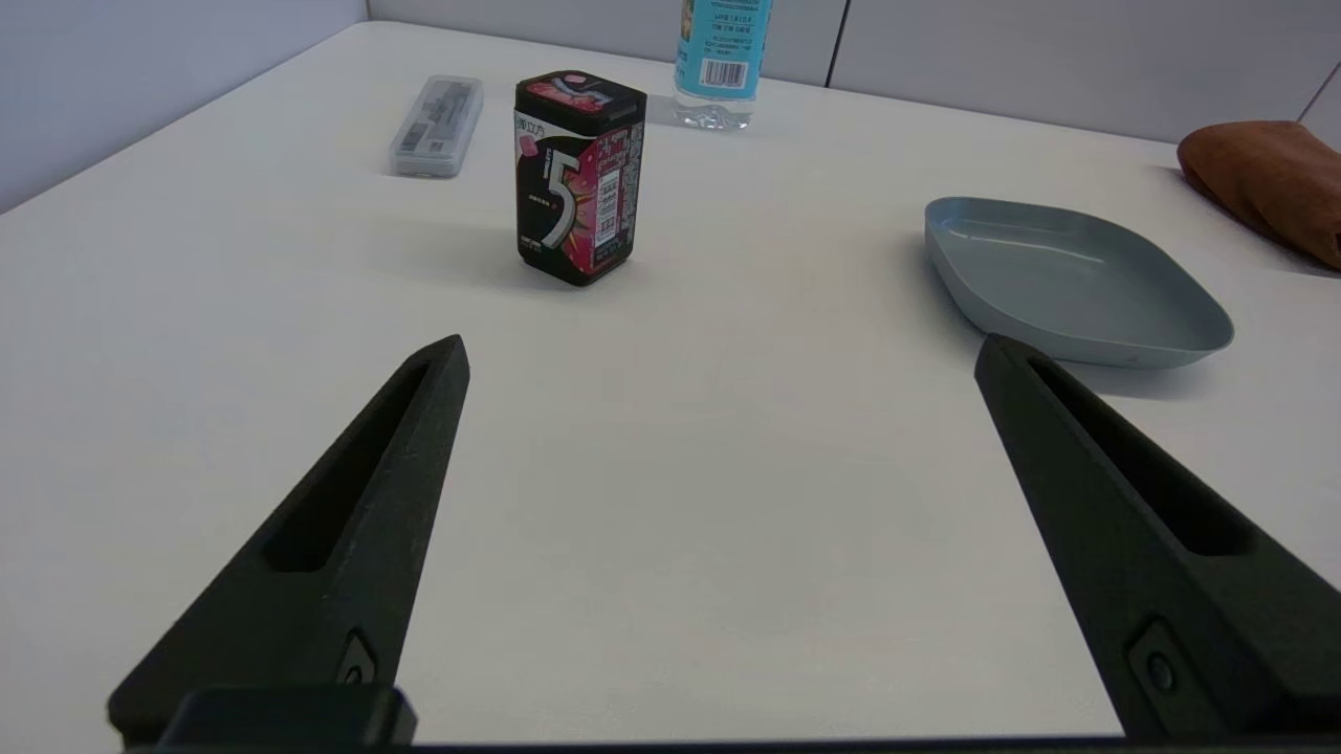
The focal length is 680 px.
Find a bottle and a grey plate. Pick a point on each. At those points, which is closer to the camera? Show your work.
Bottle: pixel (715, 61), depth ≈ 44.4 cm
Grey plate: pixel (1063, 284), depth ≈ 36.4 cm
Comparison: 36.4 < 44.4
Closer to the camera: grey plate
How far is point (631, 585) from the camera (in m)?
0.199
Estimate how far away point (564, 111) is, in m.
0.263
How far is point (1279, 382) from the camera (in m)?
0.325
